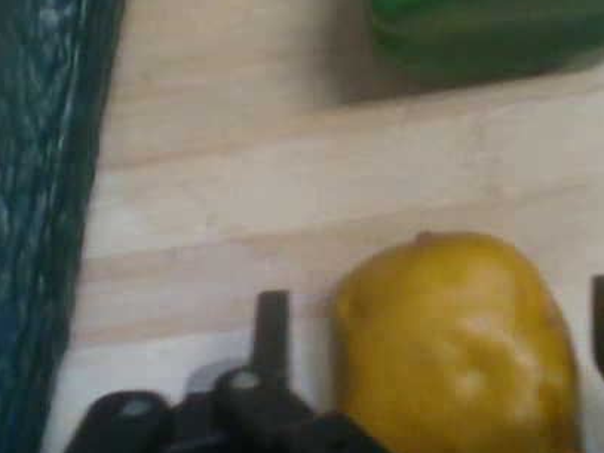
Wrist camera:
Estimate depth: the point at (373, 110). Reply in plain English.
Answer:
I'd estimate 0.243 m.
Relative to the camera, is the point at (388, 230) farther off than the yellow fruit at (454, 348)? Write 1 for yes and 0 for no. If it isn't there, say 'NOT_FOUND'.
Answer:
1
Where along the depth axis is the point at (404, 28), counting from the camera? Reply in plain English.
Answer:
0.204 m from the camera.
